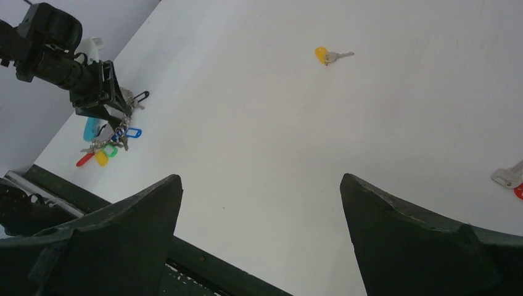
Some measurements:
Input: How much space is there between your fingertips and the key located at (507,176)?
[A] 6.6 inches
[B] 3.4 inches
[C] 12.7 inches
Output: C
